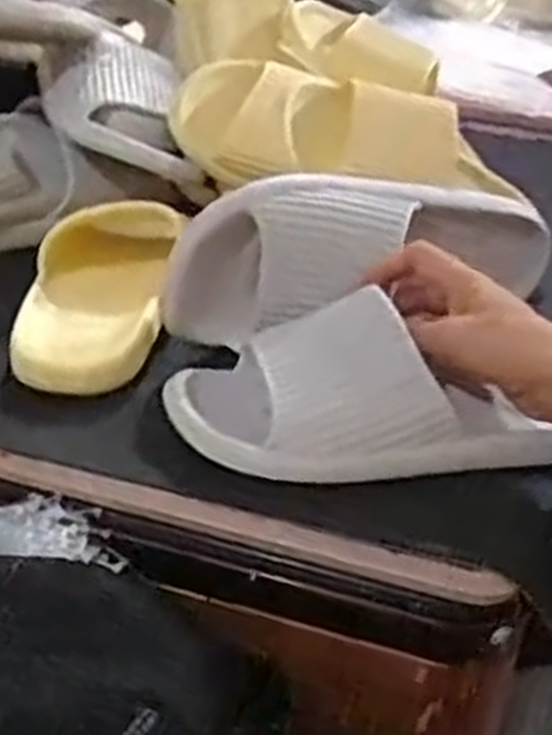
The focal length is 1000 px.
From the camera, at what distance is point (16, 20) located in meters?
0.76

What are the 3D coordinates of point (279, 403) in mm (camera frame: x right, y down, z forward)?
(2, 21, 541)

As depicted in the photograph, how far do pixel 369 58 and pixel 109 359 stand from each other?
0.37 m

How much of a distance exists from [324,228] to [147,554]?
229 millimetres

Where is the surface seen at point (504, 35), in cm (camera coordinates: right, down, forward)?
(33.1, -47.3, 150.0)

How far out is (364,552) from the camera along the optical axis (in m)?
0.49

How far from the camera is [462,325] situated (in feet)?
1.79

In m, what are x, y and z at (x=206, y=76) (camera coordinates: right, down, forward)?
(-0.052, -0.217, 0.785)

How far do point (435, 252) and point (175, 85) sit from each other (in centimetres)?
32.0

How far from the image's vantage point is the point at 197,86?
0.78 metres

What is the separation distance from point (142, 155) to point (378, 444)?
1.045ft

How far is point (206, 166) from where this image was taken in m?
0.76

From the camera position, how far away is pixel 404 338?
0.55 meters

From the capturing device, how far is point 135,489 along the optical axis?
0.53 m

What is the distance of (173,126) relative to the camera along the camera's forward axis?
30.07 inches

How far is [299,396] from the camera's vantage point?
1.774 ft
